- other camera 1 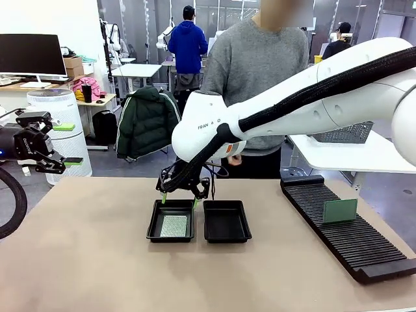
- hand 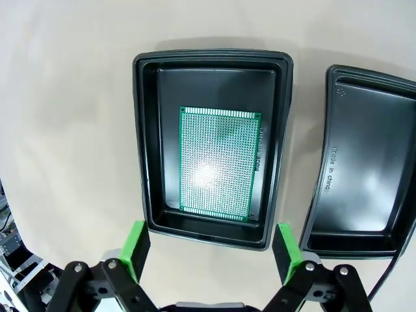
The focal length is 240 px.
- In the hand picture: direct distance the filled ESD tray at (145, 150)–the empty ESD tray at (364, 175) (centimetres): 22.7
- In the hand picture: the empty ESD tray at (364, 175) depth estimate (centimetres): 20.4
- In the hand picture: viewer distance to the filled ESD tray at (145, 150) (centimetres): 22.3
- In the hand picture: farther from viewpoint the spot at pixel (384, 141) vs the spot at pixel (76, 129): spot at pixel (76, 129)
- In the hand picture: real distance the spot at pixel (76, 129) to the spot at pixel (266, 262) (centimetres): 29.8
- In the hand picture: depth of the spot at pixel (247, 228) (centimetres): 24.6
